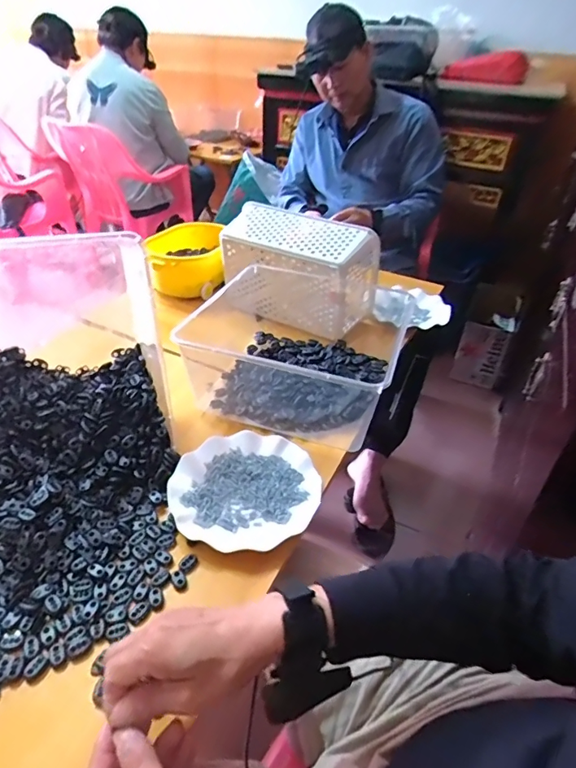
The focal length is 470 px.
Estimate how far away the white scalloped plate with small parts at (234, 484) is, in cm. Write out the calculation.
Opposite edges: (166, 493), (322, 493)
Actual size: about 19.7 cm
Size in pixels = 322 - 166 = 156 px
Depth = focal length * actual size / size in pixels = 470 * 19.7 / 156 = 59.4 cm
